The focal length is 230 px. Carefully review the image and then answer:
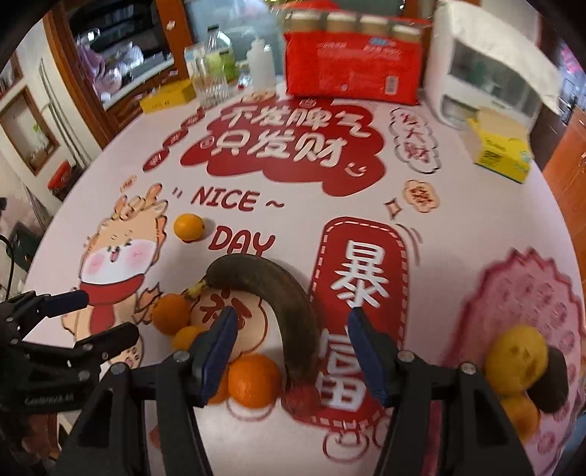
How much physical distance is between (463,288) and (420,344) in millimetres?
81

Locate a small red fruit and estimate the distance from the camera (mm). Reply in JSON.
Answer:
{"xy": [301, 400], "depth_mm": 132}

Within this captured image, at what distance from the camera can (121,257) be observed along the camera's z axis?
0.795 ft

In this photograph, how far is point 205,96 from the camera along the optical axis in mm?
439

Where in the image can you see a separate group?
(517, 364)

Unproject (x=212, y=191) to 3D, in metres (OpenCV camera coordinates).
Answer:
(-0.106, -0.063, 0.285)

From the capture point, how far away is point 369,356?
0.079 metres

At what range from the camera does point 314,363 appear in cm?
15.8

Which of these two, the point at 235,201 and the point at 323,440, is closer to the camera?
the point at 323,440

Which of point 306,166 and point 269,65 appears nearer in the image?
point 306,166

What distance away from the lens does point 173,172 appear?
0.321 meters

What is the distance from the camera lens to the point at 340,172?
284mm

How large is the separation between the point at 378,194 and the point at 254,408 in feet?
0.835

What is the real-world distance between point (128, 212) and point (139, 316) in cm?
17.6

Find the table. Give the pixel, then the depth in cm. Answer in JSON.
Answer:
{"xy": [292, 217], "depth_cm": 25.0}

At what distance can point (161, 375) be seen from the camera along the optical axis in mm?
57

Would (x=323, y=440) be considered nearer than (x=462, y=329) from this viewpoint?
Yes

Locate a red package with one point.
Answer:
[352, 56]

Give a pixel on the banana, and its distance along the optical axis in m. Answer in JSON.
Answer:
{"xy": [277, 304], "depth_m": 0.176}

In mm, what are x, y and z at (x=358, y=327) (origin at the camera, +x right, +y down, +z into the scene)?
(30, 41, 97)

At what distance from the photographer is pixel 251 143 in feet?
1.099

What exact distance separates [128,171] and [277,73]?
0.423 meters
